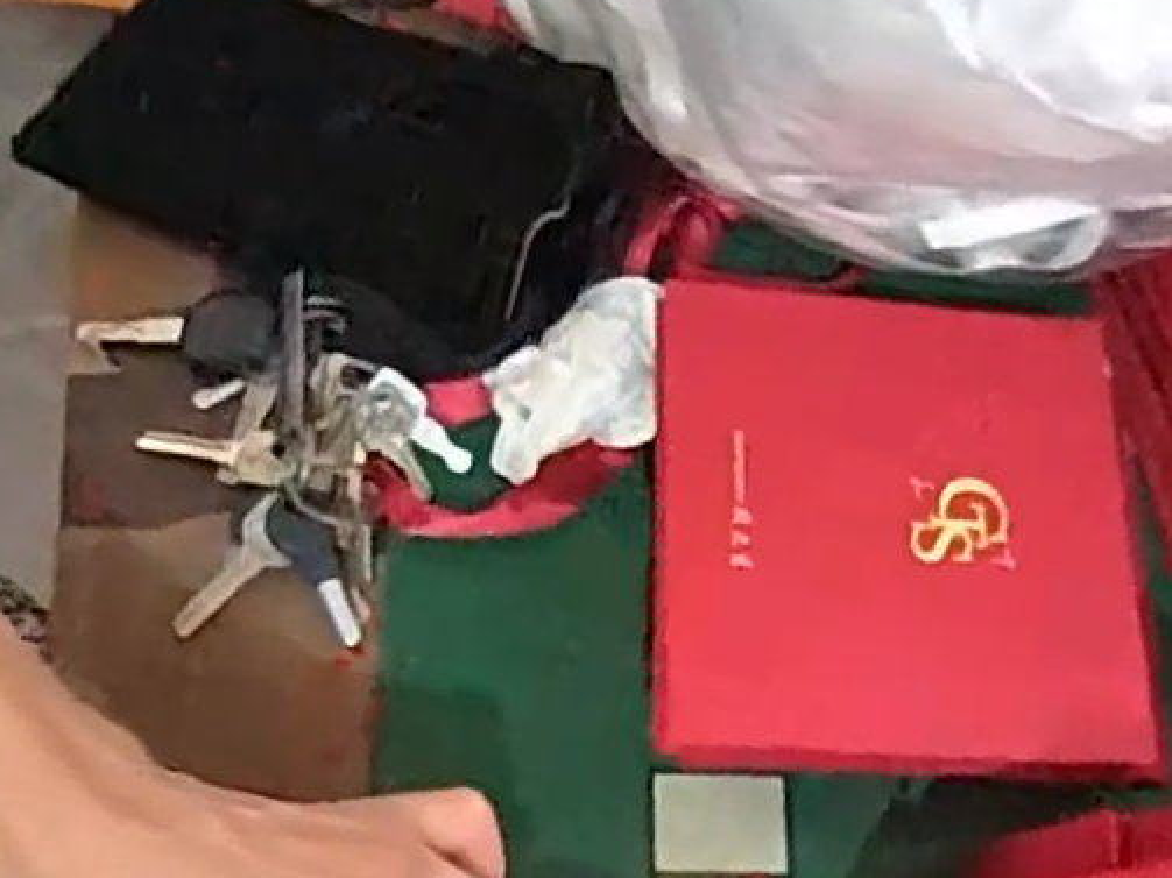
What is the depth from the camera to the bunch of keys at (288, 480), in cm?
48.4
